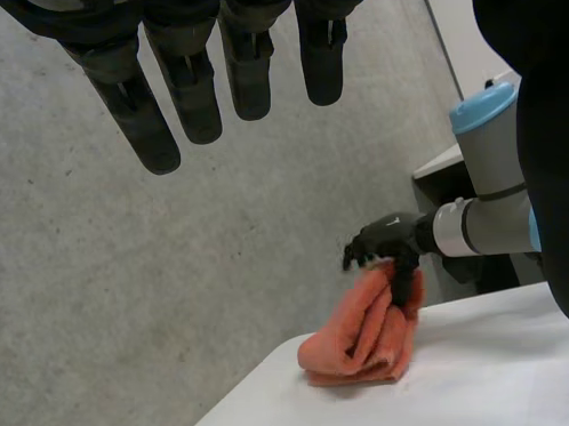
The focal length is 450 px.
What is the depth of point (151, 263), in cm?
75.1
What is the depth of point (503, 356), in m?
0.522
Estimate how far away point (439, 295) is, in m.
1.693
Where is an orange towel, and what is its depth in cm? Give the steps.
Position in the image: (365, 342)
Edges: (349, 383), (371, 270)
Span in the image = √((371 − 349)² + (383 − 270)²) = 115 px
Physical span ≈ 16.3 cm
Depth = focal length × physical span / span in the image = 450 × 16.3 / 115 = 63.8 cm
